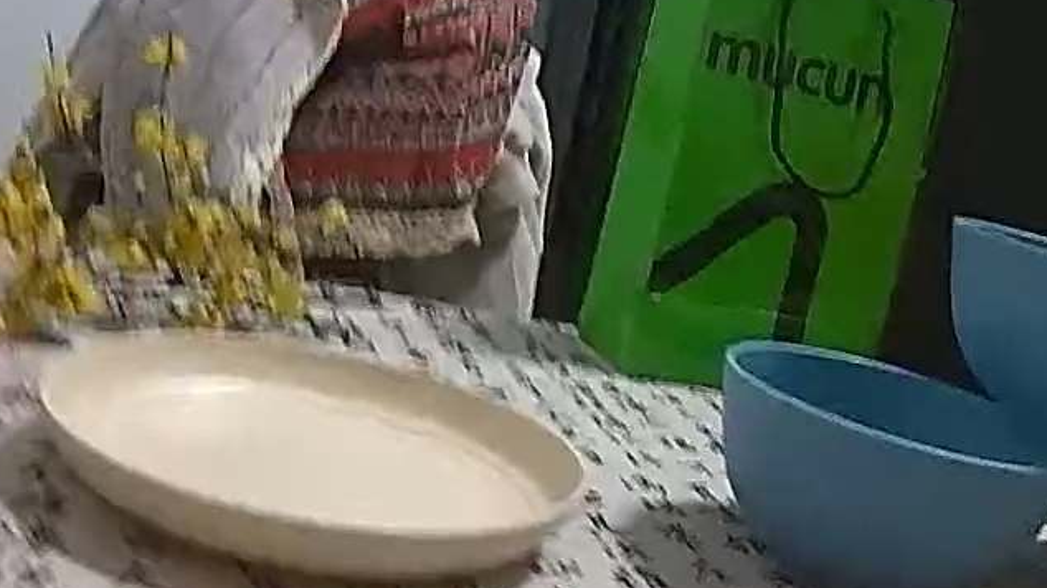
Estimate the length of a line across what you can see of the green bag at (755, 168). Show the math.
Actual size ≈ 18.8 cm
Endpoints: (624, 138), (910, 204)
Size in the image = √((910 − 624)² + (204 − 138)²) = 294 px
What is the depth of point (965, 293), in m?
0.477
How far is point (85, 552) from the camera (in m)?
0.363
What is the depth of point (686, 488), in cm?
55.1
